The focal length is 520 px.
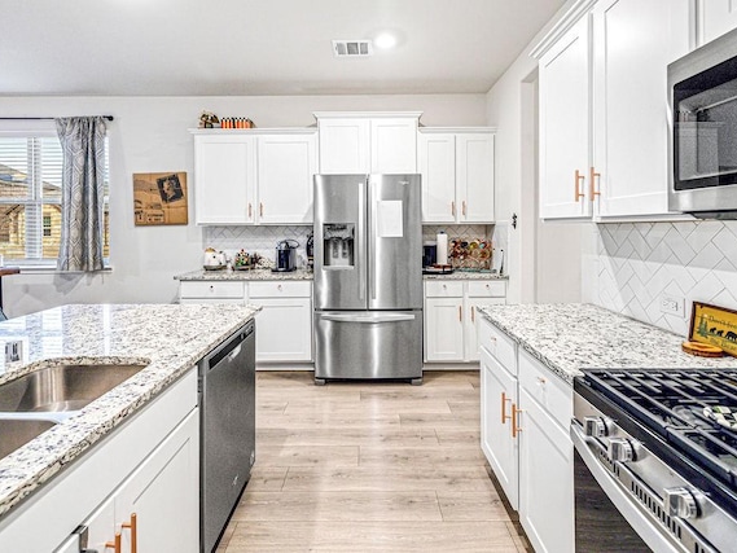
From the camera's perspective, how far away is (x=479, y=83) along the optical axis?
4.86m

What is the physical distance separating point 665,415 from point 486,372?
161cm

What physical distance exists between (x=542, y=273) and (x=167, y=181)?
12.2ft

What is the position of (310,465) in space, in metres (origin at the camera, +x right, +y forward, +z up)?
(-0.32, 2.88, -1.05)

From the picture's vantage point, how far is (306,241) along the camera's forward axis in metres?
5.21

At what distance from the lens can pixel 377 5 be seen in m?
3.19

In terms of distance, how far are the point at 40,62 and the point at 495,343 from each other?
427cm

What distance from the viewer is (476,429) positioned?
3384 millimetres

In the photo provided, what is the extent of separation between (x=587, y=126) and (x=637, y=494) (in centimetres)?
150

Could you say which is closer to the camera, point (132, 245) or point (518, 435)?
point (518, 435)

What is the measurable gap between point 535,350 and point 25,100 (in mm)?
5625

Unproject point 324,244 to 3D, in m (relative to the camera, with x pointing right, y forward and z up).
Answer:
(-0.38, 4.45, 0.28)

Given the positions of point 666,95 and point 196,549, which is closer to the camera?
point 666,95

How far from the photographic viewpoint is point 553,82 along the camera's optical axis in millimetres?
2450

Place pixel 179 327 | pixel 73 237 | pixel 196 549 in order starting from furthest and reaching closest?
pixel 73 237, pixel 179 327, pixel 196 549

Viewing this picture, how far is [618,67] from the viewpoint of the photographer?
72.3 inches

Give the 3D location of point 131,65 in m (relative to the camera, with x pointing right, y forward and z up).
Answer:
(-1.97, 4.31, 1.75)

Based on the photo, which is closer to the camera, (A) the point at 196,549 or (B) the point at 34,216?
(A) the point at 196,549

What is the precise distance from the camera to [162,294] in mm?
5330

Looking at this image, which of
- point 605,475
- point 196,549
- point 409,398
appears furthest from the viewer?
point 409,398

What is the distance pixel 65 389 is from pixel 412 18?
9.75 feet

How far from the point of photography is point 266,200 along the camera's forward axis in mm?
4920

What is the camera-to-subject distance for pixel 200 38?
3738mm
